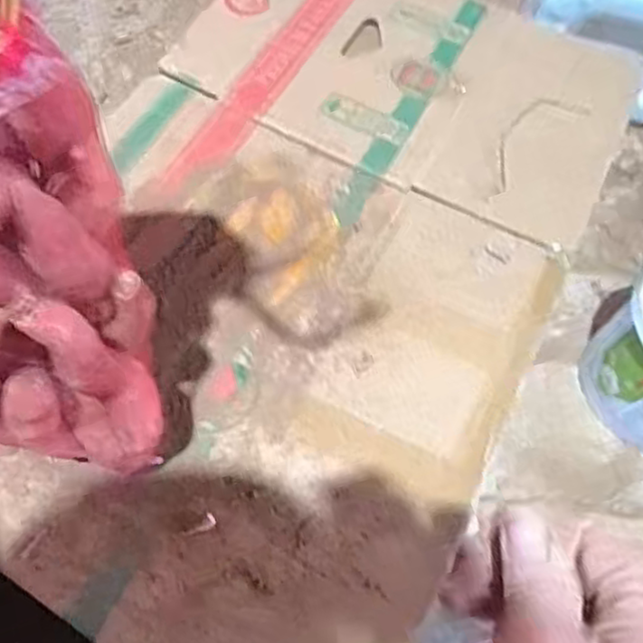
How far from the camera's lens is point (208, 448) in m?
0.530

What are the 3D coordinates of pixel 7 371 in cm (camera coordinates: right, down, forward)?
(-17.1, 2.7, 35.2)

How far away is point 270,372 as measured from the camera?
569 mm

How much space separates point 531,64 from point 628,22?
408 mm

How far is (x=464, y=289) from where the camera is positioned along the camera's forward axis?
633 millimetres

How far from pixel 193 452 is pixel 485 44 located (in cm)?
55.5

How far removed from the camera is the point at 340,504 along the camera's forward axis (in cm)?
53.2

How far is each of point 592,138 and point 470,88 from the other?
0.126 metres

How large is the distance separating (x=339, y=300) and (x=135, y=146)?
0.251 meters

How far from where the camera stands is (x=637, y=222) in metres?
1.168

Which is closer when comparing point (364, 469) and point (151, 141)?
point (364, 469)

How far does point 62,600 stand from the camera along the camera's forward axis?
0.465 metres

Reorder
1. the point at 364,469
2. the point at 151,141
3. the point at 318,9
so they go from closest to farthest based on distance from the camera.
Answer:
the point at 364,469 → the point at 151,141 → the point at 318,9

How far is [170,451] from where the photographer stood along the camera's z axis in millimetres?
521

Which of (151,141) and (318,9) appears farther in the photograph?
(318,9)

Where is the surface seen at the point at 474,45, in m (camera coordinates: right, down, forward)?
(0.154, -0.302, 0.796)

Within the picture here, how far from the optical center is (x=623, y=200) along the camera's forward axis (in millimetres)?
1177

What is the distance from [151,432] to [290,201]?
30.8cm

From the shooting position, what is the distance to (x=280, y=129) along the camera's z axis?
0.695 meters

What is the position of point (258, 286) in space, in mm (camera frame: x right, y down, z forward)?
(-60, -31, 599)

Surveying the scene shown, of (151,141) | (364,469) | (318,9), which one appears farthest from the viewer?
(318,9)

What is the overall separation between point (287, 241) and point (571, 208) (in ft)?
0.849

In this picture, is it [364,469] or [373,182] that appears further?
[373,182]
